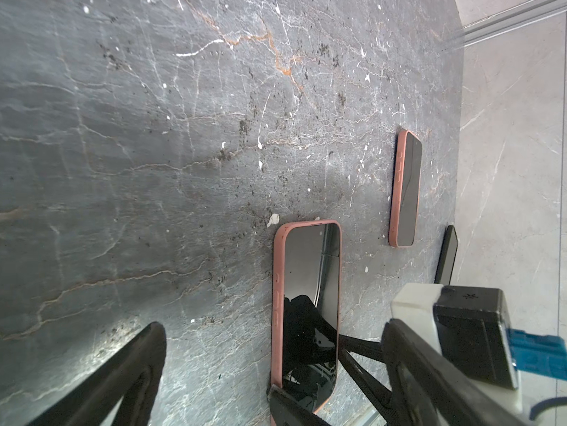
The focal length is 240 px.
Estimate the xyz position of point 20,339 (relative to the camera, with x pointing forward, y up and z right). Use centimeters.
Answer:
(8.8, -4.4, -9.8)

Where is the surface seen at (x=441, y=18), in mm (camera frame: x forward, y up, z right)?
(466, 361, 315)

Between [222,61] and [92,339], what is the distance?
148 mm

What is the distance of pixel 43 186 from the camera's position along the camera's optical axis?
0.290ft

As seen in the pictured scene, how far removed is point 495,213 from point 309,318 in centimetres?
65.9

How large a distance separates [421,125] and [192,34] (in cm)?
39.9

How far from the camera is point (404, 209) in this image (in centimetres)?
33.2

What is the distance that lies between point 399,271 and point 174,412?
325 millimetres

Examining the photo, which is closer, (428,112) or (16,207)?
(16,207)

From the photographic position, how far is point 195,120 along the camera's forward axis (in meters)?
0.128

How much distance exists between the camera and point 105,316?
0.347ft

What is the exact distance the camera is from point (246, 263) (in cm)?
15.9

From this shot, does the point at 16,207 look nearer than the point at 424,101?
Yes

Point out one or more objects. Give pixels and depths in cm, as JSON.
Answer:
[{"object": "phone case", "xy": [277, 265], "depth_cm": 17.4}]

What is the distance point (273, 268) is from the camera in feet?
0.576

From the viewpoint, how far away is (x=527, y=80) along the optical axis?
1.922ft

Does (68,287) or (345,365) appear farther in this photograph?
(345,365)

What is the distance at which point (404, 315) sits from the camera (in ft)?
0.479
